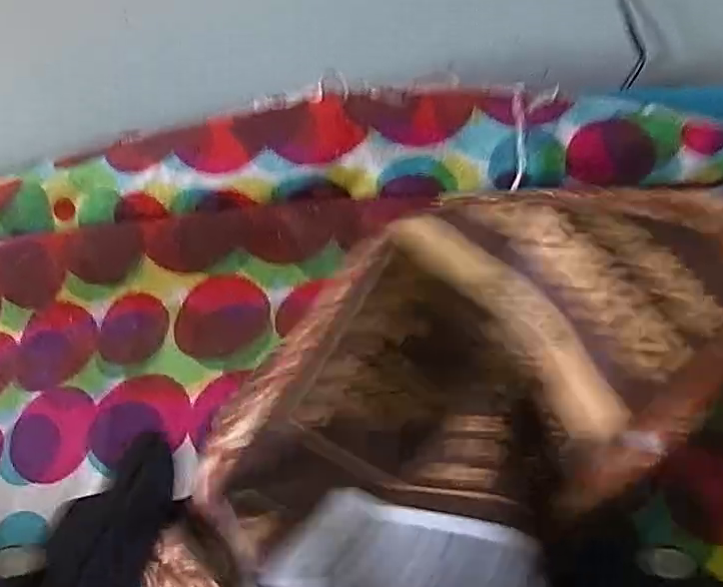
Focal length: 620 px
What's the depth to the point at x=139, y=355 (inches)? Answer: 7.0 inches or so.
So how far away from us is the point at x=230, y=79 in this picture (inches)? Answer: About 8.5 inches from the camera.
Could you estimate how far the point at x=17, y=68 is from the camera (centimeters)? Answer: I'd estimate 20.6 centimeters.
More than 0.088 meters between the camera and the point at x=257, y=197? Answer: Yes.
